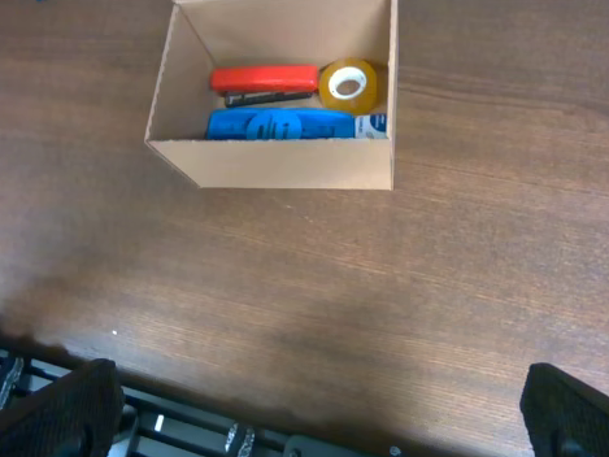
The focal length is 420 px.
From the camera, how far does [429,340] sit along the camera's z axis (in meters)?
0.347

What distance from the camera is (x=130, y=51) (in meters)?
0.498

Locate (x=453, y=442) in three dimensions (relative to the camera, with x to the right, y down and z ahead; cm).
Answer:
(11.7, 16.7, 32.3)

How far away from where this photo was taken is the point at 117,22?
51.4 centimetres

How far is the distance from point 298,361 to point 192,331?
0.102 metres

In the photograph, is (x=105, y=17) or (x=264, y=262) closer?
(x=264, y=262)

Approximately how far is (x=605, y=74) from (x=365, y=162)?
9.93 inches

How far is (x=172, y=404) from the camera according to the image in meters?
0.362

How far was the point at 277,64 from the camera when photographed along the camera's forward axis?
0.433m

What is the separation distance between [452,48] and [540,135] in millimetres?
124

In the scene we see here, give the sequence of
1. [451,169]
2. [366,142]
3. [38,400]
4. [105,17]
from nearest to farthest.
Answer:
[38,400] < [366,142] < [451,169] < [105,17]

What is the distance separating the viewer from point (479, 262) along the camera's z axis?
0.354 m

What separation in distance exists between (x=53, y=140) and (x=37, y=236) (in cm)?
11.2

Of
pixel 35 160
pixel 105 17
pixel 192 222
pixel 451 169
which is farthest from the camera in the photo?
pixel 105 17

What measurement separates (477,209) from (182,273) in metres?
0.279

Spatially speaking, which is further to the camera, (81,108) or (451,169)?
(81,108)

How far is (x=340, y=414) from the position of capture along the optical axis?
13.64 inches

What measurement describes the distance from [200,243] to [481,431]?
0.293 meters

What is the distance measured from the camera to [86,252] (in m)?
0.438

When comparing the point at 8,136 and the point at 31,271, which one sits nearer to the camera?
the point at 31,271

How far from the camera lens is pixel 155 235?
16.78 inches

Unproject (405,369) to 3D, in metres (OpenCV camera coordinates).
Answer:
(0.084, 0.116, 0.345)

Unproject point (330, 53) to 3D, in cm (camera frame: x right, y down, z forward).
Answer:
(2.6, -17.1, 40.9)
